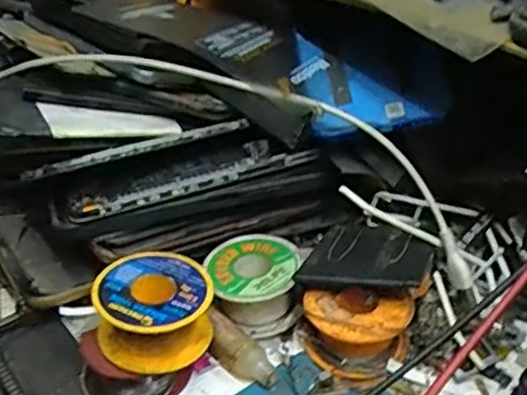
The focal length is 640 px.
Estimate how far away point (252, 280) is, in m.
0.34
